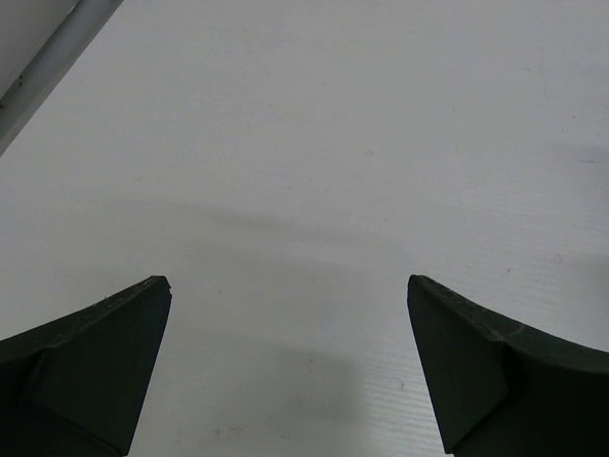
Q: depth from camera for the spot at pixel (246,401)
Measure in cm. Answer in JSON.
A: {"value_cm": 19.0}
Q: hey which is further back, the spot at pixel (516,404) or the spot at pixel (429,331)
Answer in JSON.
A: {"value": "spot at pixel (429,331)"}
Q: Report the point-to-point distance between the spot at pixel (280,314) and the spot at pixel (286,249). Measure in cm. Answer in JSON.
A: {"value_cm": 4.0}
